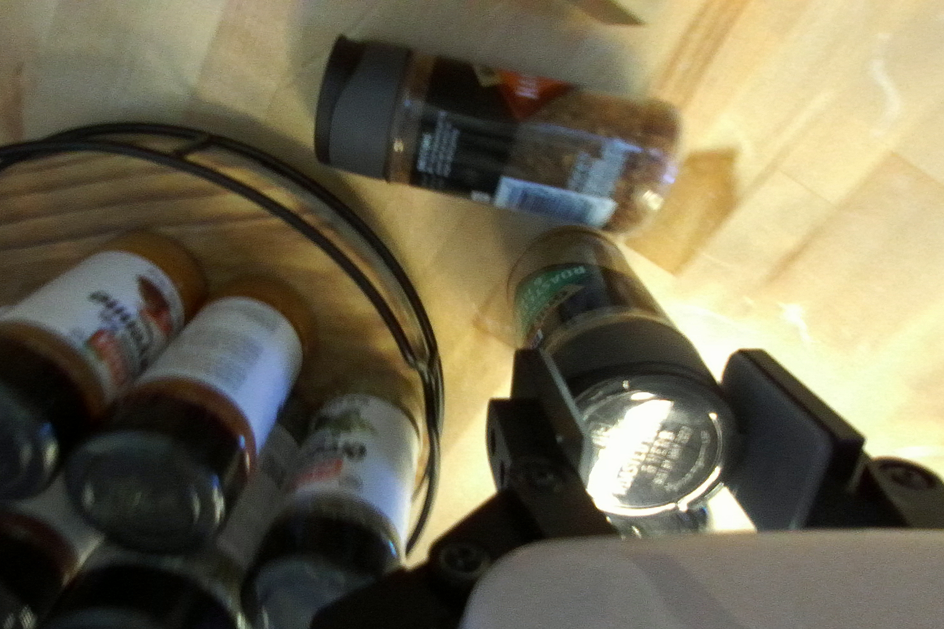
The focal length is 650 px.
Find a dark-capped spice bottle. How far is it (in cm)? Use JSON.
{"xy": [157, 472], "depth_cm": 16.4}
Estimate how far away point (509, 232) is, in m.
0.26
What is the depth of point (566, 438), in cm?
11.9
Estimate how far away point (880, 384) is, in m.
0.27
